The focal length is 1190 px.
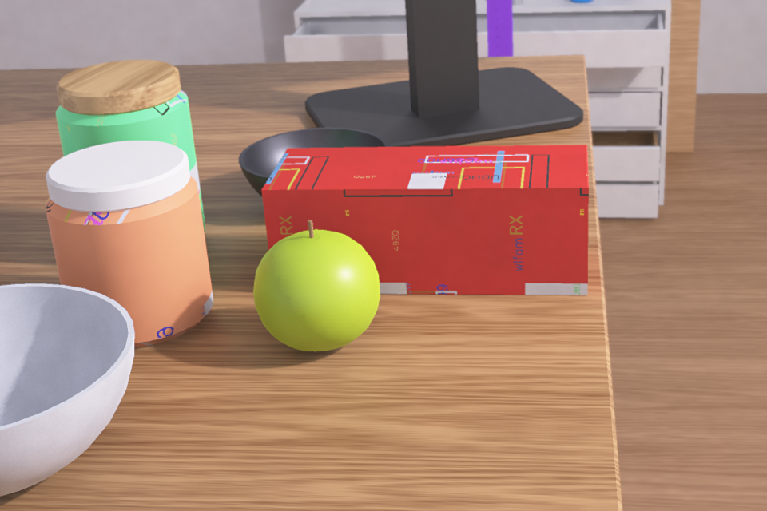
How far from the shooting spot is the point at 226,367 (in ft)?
2.216

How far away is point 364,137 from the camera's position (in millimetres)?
909

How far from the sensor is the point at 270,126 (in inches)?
41.76

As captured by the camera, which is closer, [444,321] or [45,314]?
[45,314]

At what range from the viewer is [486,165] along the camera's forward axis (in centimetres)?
73.8

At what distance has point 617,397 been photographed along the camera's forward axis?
2.024 meters

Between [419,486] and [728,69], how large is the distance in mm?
3101

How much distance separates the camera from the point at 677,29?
2.918 metres

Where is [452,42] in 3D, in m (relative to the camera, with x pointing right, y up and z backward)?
(0.058, 0.179, -1.004)

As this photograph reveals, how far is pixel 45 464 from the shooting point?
0.547 metres

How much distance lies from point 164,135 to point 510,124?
0.332 m

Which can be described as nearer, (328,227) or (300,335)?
(300,335)

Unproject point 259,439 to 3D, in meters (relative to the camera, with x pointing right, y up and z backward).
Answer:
(-0.063, -0.094, -0.607)

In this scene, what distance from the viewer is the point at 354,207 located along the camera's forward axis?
723mm

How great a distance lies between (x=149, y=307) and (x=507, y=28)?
151.5 centimetres

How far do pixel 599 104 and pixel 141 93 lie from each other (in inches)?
79.72
